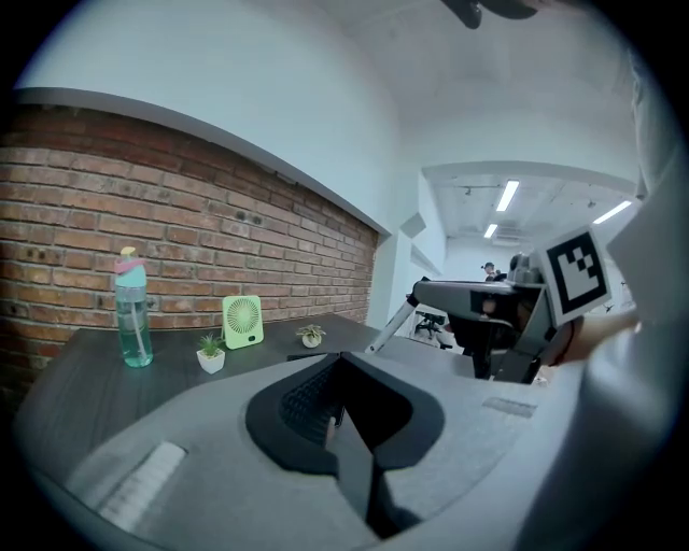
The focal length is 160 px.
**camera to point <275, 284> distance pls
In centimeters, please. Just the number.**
72.1

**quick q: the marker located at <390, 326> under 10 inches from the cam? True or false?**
True.

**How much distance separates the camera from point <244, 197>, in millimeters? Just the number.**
561

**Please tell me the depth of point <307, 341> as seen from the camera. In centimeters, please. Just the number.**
52.8

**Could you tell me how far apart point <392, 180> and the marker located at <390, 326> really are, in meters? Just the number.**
1.450

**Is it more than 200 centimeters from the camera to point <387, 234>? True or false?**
False.

